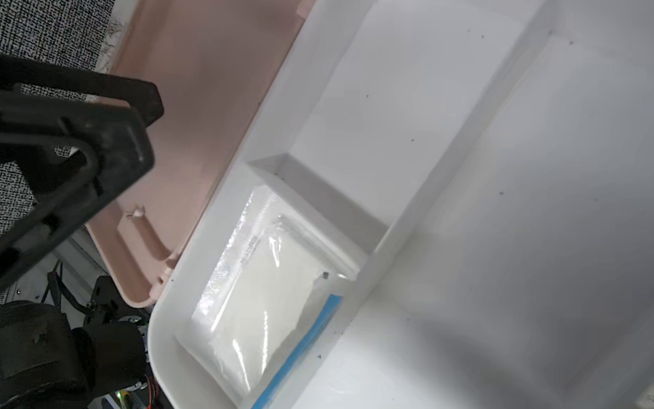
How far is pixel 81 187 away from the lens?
90 mm

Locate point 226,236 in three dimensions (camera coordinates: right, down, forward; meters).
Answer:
(-0.052, 0.016, 0.181)

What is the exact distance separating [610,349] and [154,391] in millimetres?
377

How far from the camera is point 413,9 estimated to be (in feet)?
0.510

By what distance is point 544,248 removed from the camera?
0.127 m

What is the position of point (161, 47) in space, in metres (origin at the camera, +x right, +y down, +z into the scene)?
(-0.126, -0.110, 0.276)

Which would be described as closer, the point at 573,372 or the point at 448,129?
the point at 573,372

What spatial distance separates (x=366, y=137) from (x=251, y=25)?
122 mm

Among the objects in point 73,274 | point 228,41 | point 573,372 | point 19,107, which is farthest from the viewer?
point 73,274

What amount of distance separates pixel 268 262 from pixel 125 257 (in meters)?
0.123

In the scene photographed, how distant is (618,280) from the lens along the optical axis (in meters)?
0.117

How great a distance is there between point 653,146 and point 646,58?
2.5 centimetres

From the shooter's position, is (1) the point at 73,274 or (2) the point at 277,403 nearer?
(2) the point at 277,403

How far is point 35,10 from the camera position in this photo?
464 millimetres

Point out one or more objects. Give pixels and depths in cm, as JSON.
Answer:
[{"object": "wrapped gauze", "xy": [268, 302], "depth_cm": 17.2}]

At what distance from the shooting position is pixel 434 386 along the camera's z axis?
137 millimetres

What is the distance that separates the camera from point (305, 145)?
0.584 ft

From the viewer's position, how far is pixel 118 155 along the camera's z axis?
9.3cm
